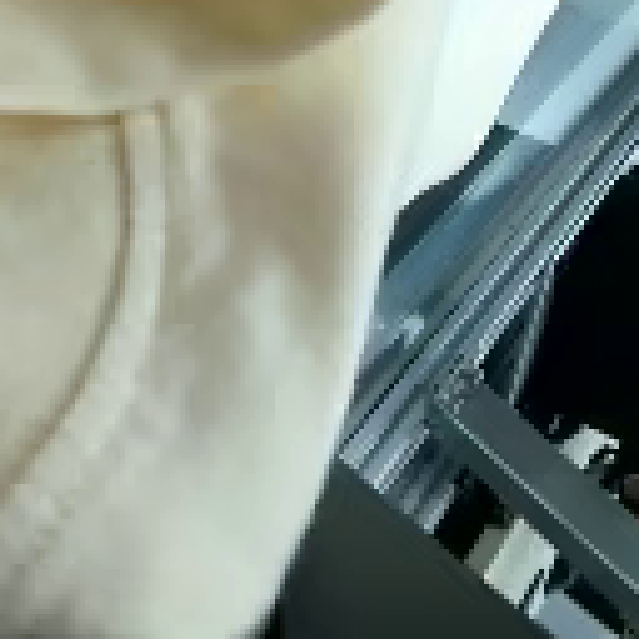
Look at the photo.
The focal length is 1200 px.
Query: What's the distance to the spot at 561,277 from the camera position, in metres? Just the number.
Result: 0.630
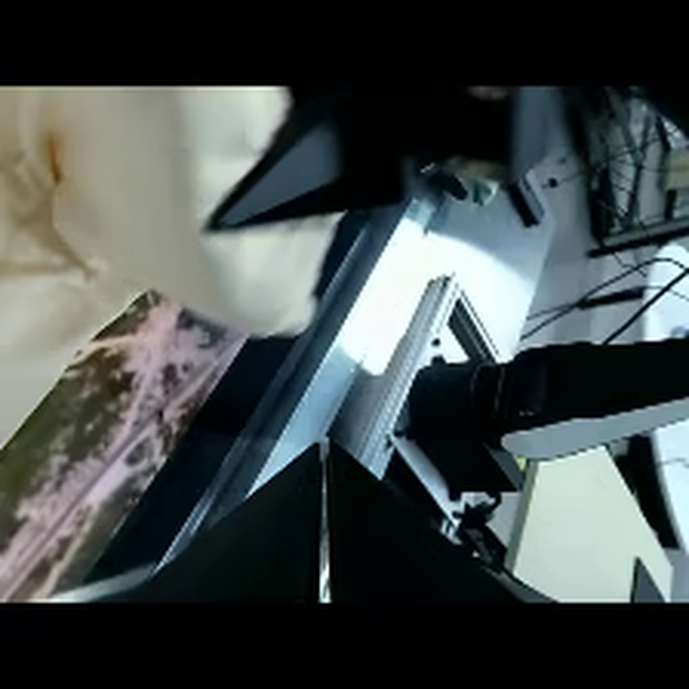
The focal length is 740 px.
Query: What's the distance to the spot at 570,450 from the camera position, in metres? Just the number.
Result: 0.622
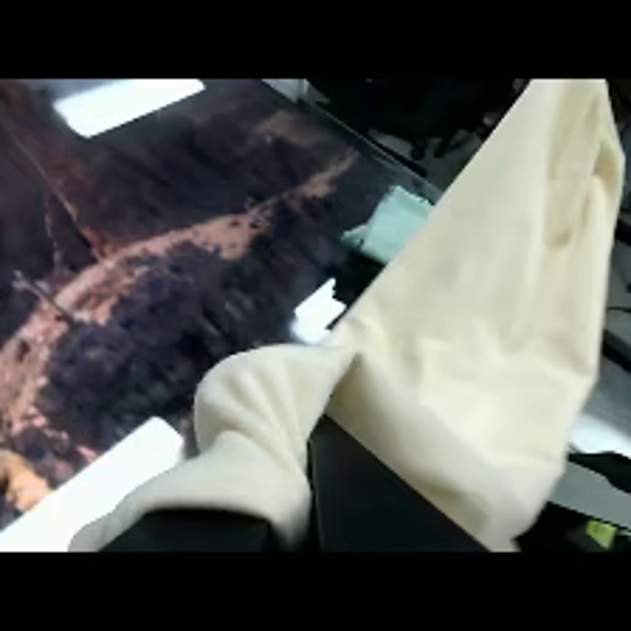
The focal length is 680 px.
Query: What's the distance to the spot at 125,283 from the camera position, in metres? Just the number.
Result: 0.830
